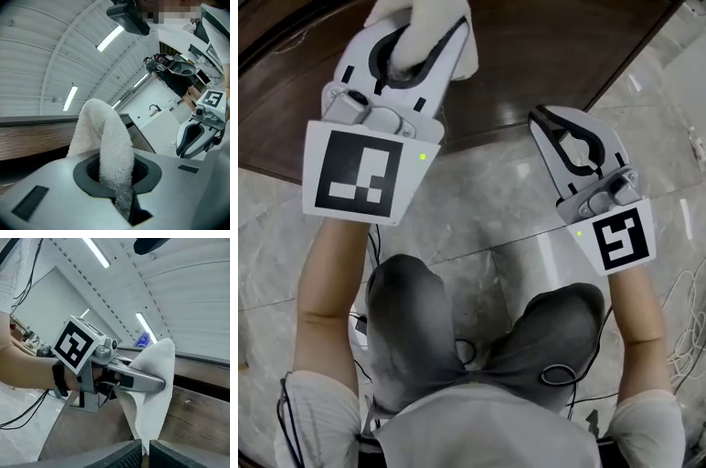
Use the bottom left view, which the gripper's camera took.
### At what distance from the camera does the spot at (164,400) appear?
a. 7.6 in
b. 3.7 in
a

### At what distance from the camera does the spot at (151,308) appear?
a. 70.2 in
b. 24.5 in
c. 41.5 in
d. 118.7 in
d

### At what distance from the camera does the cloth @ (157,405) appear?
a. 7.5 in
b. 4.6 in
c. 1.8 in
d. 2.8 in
a

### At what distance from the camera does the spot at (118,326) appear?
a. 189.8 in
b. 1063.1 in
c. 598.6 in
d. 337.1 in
a

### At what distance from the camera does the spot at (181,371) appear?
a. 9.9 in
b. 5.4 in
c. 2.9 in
a

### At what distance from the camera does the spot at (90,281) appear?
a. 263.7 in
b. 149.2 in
b

